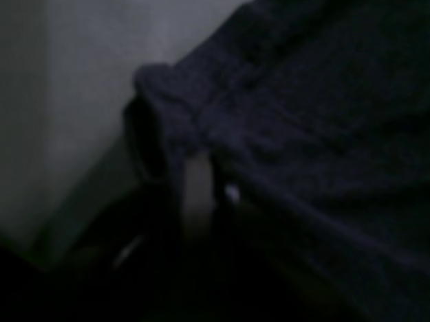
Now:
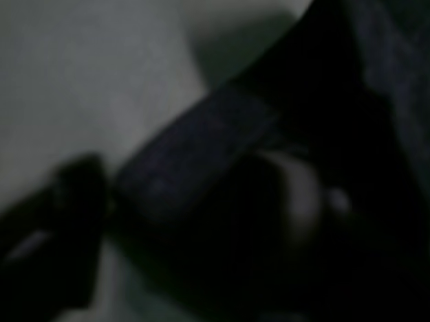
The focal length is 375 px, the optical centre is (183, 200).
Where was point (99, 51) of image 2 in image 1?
out of view
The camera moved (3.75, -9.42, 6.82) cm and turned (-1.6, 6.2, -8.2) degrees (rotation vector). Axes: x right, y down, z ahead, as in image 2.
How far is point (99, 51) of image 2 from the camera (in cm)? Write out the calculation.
In image 1: out of view, so can't triangulate
Depth by eye ≈ 12.1 cm
